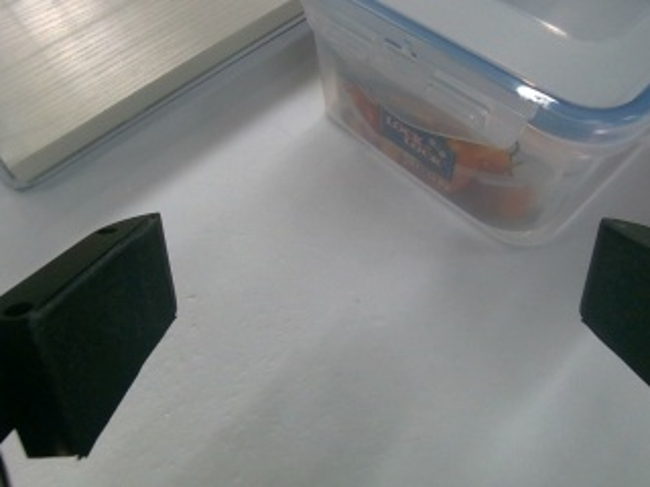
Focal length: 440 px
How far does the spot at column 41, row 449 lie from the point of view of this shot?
It's roughly 2.6 inches from the lens.
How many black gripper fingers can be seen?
Two gripper fingers.
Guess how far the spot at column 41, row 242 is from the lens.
It's 7.0 inches away.
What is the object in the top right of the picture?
It is a clear plastic food container with a blue-edged lid.
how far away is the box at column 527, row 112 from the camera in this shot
Roughly 4.2 inches from the viewpoint.
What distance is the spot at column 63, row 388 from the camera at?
Estimated at 2.6 inches.
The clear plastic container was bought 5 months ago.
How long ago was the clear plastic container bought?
5 months ago.
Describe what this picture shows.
Two black gripper fingers are over a white surface, with a clear plastic container holding orange-red items at the top right and a flat, silvery object with a brushed look at the top left.
